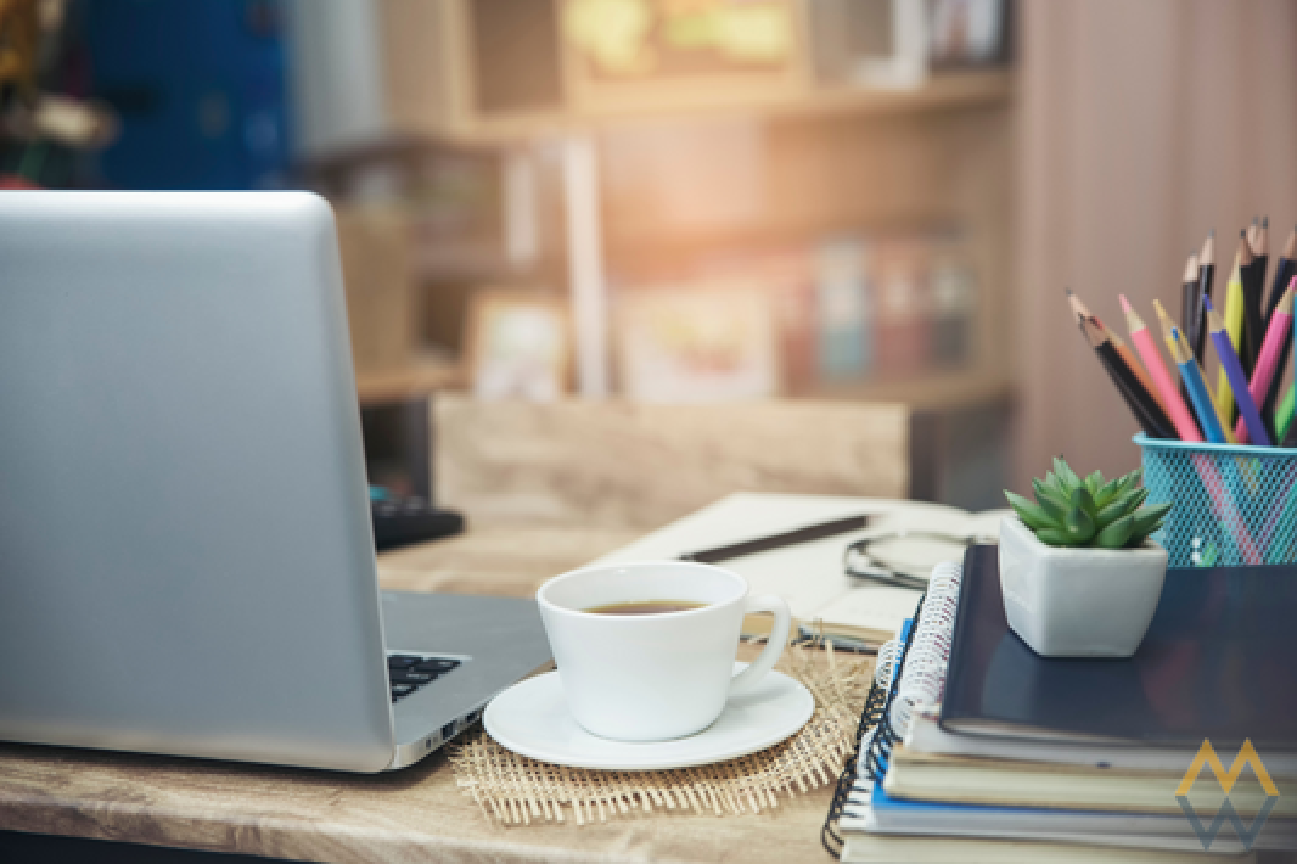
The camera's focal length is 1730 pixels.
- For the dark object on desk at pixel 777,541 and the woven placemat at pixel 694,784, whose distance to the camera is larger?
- My answer is the dark object on desk.
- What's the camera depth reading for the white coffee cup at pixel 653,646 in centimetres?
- Maybe 73.2 centimetres.
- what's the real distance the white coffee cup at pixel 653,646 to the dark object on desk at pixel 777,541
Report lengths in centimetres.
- approx 36.1 centimetres
